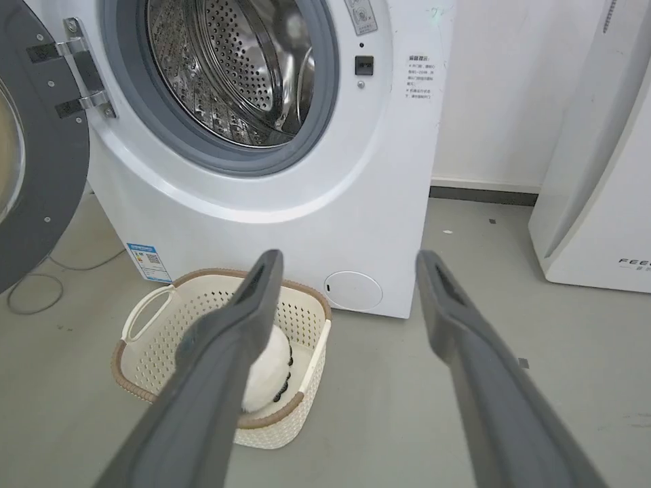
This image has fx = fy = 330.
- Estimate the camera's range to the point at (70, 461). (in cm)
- About 52.8 centimeters.
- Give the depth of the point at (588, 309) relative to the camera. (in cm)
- About 67.2 centimeters.
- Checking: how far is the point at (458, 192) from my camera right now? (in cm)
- About 100.4 centimeters.
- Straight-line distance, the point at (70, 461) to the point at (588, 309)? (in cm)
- About 99.4 centimeters.
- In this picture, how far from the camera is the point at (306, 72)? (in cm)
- About 78.0 centimeters.
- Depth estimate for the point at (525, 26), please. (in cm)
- About 70.5 centimeters.
